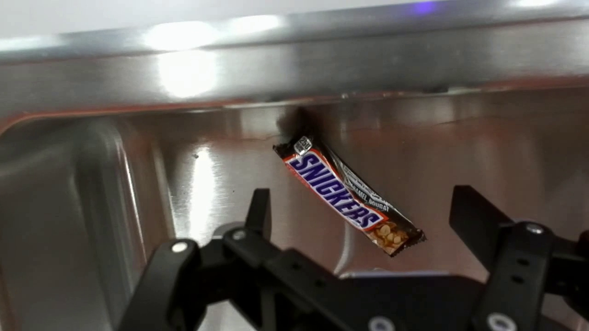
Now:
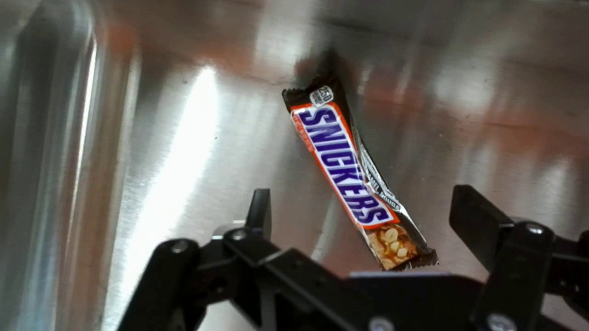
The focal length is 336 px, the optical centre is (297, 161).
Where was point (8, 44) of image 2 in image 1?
[69, 178]
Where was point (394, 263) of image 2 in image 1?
[393, 248]
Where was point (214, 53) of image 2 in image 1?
[211, 131]
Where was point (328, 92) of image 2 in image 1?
[307, 141]
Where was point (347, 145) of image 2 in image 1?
[332, 176]
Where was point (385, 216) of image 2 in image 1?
[377, 218]
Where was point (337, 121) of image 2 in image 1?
[319, 161]
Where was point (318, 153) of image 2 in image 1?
[313, 187]
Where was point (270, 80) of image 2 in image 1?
[260, 137]
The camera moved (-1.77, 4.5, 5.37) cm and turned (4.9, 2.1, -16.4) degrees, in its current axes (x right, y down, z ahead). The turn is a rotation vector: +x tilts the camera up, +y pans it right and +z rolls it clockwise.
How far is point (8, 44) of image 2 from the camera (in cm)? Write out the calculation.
Match in image 1: (69, 178)
Lens distortion: small
With the camera's turn undone = (69, 178) rotated by (-4.9, -2.1, 16.4) degrees = (51, 139)
Parallax in y = 139 - 44 = 95 px
Pixels from centre = 139 - 161 = -22 px
Depth = (focal length * move down - pixels from centre * move ahead) / parallax = (336 * 4.5 - (-22) * 5.37) / 95 = (1512 - (-118.14)) / 95 = 1630.14 / 95 = 17.2 cm
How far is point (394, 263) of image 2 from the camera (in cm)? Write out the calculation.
Match in image 1: (393, 248)
Lens distortion: small
With the camera's turn undone = (393, 248) rotated by (-4.9, -2.1, 16.4) degrees = (350, 301)
Parallax in x = 350 - 394 = -44 px
Pixels from centre = 350 - 297 = 53 px
Depth = (focal length * move right - pixels from centre * move ahead) / parallax = (336 * (-1.77) - 53 * 5.37) / (-44) = (-594.72 - 284.61) / (-44) = -879.33 / (-44) = 20.0 cm
